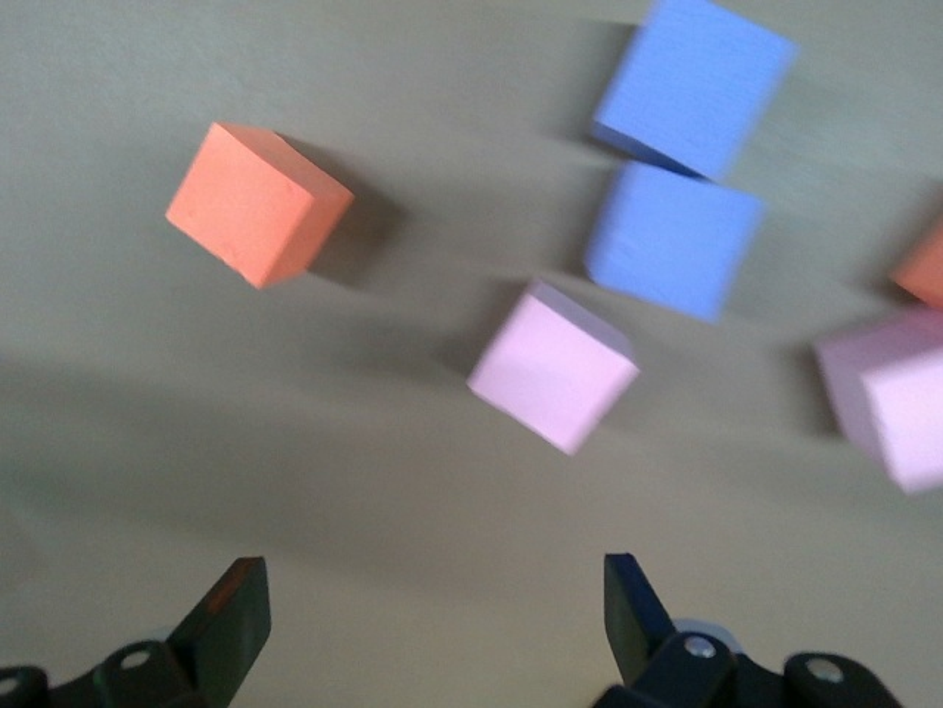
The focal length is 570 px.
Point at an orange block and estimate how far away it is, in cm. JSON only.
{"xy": [254, 202], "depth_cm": 29.0}
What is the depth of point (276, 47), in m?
0.321
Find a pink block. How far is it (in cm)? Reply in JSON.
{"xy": [554, 369], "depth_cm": 29.0}
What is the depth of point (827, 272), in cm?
31.0
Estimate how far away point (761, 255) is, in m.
0.313
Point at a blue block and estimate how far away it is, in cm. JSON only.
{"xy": [672, 235], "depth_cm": 26.1}
